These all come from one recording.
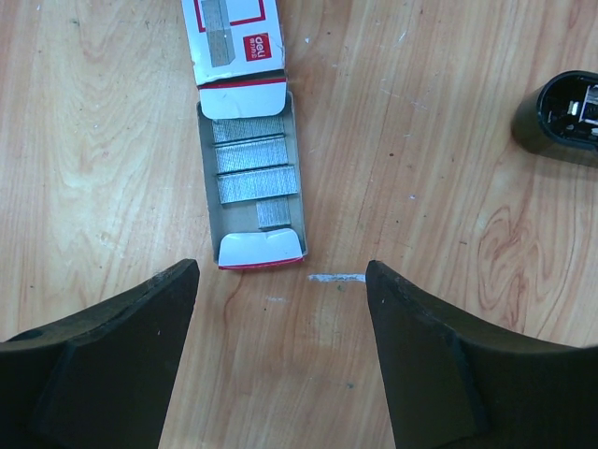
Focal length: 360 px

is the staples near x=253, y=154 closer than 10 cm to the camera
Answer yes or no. No.
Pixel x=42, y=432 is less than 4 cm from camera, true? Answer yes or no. No.
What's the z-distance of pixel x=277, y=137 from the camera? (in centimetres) Approximately 15.6 cm.
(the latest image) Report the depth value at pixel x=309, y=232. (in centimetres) It's roughly 16.2 cm from the lens.
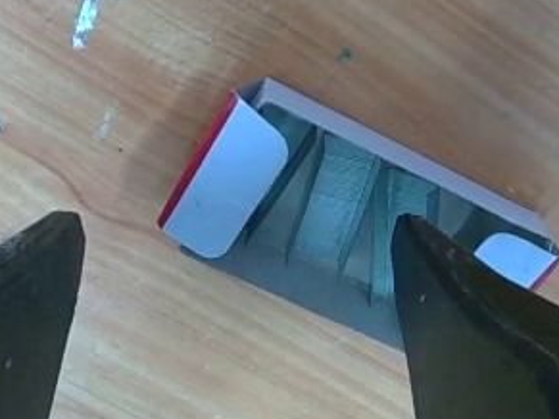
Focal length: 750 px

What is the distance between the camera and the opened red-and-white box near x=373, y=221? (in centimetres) Approximately 16.1 cm.
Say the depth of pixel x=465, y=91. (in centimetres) About 15.1 cm from the camera.
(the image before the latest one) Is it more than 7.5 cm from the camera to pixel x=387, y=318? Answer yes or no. Yes.
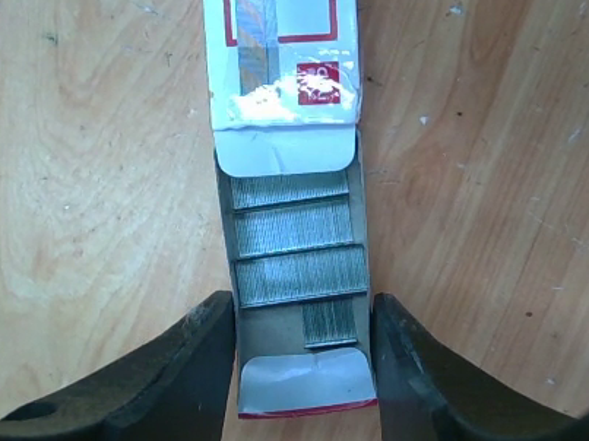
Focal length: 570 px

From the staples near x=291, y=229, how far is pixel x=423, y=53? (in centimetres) That's roughly 5.8 cm.
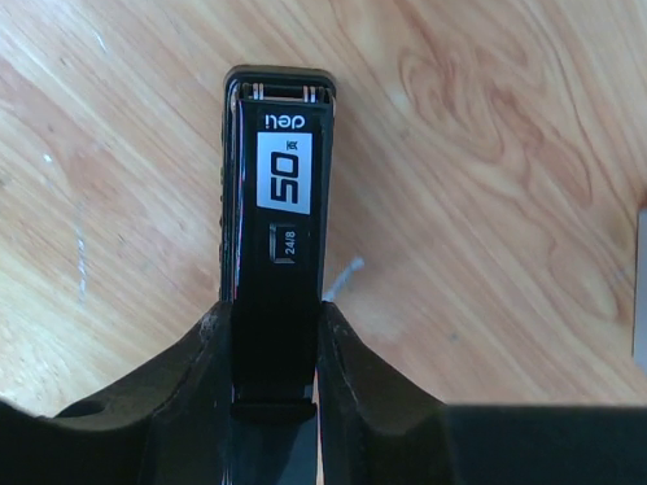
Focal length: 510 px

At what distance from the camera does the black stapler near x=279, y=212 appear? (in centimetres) It's roughly 12.7 cm from the lens.
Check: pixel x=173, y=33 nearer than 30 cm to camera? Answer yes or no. Yes.
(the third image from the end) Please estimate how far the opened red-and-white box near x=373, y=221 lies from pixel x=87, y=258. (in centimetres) That's roughly 6.9 cm.
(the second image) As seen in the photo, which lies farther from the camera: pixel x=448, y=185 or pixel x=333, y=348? Pixel x=333, y=348 is further.
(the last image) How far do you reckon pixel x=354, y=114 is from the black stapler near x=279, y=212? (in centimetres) Somewhere around 4.7 cm.
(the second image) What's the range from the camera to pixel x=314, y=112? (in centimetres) The camera is 14.9 cm from pixel x=314, y=112.
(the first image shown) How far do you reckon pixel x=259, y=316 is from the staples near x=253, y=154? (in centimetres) About 7.3 cm apart.
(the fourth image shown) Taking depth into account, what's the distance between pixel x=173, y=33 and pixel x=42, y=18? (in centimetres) Estimated: 3.6 cm.
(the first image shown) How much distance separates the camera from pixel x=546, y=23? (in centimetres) I'd say 15.2 cm.
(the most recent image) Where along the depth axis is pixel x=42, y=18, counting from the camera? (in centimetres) Approximately 13.6 cm.
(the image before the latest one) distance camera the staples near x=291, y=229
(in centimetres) Roughly 14.9 cm from the viewpoint.
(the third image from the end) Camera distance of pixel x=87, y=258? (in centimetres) Roughly 18.0 cm.
